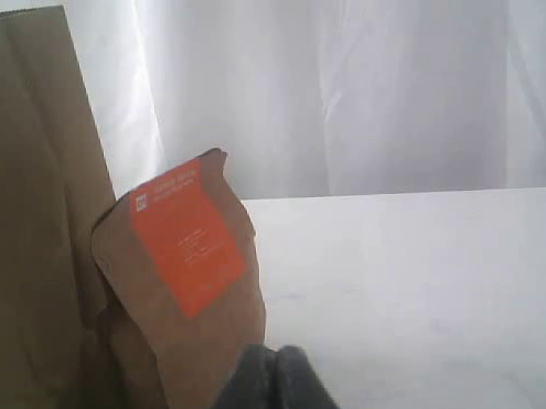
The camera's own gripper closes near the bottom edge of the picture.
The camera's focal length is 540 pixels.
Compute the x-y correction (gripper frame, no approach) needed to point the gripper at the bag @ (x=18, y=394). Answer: To center the bag @ (x=18, y=394) on the tool axis, the gripper moves 0.151 m left and 0.128 m down.
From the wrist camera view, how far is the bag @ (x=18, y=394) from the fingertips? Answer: Straight-line range from the fingertips to the bag @ (x=18, y=394): 0.266 m.
